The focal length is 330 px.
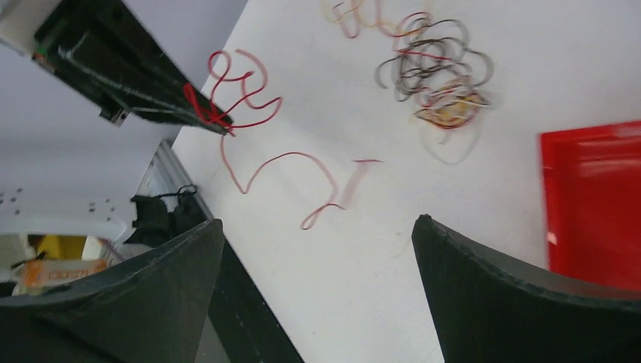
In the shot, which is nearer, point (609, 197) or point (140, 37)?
point (140, 37)

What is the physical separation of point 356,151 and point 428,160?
0.353 ft

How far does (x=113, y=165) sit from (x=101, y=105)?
0.65 m

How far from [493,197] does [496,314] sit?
12.11 inches

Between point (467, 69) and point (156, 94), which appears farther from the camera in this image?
point (467, 69)

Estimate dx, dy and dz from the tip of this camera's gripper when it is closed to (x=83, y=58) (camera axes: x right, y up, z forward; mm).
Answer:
(-151, 98, 57)

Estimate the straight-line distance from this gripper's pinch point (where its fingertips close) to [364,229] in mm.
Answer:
302

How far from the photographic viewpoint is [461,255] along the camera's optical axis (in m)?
0.10

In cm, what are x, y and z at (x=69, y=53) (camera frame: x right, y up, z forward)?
(-15.7, 8.2, 20.1)

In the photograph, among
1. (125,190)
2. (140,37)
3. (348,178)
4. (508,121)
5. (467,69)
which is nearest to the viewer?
(140,37)

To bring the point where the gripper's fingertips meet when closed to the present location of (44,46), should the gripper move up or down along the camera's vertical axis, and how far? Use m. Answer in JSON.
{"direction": "up", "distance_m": 0.104}

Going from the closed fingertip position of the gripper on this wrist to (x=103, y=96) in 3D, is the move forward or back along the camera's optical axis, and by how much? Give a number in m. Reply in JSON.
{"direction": "forward", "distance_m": 0.106}

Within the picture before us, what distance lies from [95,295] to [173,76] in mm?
223

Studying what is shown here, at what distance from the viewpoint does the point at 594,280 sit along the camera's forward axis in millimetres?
288

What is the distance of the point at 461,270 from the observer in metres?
0.10

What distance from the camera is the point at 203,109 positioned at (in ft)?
0.87

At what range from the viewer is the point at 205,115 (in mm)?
267

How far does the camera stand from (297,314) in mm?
487

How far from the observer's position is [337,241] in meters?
0.46

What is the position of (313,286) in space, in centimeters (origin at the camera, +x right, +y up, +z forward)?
(-1.1, -14.9, 47.7)

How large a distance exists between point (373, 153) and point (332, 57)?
0.627 feet

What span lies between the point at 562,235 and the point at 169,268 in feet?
0.93

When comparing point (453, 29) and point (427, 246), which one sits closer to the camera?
point (427, 246)

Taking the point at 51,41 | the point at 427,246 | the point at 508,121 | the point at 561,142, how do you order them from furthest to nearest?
the point at 508,121 > the point at 561,142 > the point at 51,41 > the point at 427,246

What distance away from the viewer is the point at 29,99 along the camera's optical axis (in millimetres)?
635

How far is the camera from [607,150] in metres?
0.29

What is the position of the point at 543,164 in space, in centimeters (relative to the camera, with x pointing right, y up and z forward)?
(18.1, 1.6, 26.2)
